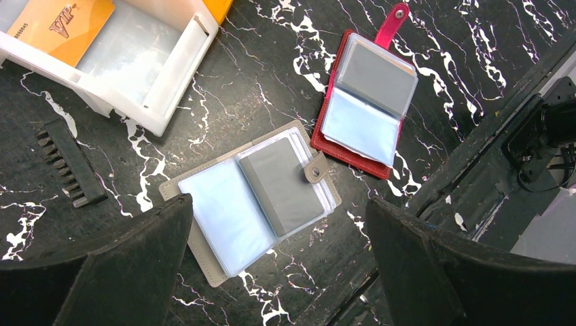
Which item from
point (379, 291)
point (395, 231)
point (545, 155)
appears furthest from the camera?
point (545, 155)

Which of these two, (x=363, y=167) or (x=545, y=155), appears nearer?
(x=363, y=167)

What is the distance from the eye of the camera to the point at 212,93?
299mm

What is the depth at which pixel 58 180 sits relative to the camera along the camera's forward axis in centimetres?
24.9

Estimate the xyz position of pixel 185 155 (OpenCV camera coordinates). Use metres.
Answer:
(-0.094, -0.010, 0.283)

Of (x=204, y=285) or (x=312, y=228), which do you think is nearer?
(x=204, y=285)

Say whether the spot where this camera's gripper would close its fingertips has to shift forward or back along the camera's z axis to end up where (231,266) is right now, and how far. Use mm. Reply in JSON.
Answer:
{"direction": "forward", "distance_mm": 104}

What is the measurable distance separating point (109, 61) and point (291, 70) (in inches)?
7.15

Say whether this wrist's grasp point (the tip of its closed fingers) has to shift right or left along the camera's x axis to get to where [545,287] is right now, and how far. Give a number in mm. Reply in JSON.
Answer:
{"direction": "right", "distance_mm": 47}

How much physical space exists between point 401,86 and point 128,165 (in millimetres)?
306

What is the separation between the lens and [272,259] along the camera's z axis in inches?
11.62

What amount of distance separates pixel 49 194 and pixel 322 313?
10.97 inches

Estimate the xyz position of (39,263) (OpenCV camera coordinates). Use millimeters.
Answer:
(-51, 20, 60)

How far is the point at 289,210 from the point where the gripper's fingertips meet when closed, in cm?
14.1

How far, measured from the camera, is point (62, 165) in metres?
0.25

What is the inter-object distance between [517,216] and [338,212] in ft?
0.91

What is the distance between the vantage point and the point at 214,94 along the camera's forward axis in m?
0.30

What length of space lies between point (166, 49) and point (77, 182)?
0.483 ft

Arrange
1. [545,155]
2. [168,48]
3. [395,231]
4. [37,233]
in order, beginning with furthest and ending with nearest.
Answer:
[545,155] > [168,48] > [37,233] > [395,231]

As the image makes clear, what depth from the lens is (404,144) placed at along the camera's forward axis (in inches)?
14.29

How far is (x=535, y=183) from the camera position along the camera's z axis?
1.385 ft

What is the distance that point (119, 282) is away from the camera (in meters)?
0.08

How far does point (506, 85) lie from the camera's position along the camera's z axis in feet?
1.42

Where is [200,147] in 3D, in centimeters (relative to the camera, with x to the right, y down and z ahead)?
(-8.1, -1.8, 28.8)

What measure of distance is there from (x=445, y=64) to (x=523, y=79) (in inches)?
6.11

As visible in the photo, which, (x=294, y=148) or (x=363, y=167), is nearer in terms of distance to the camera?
(x=294, y=148)

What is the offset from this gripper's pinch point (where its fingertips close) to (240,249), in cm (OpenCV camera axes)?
(-3.5, 5.7, 11.3)
